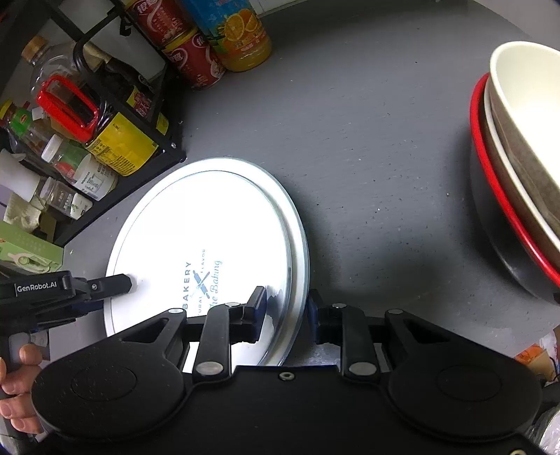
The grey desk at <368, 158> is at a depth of 20.6 centimetres.
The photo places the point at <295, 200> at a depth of 21.6 centimetres.
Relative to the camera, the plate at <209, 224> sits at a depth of 18.9 centimetres.
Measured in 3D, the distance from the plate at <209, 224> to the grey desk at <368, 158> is 13.9 centimetres.
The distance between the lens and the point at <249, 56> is 30.4 centimetres.
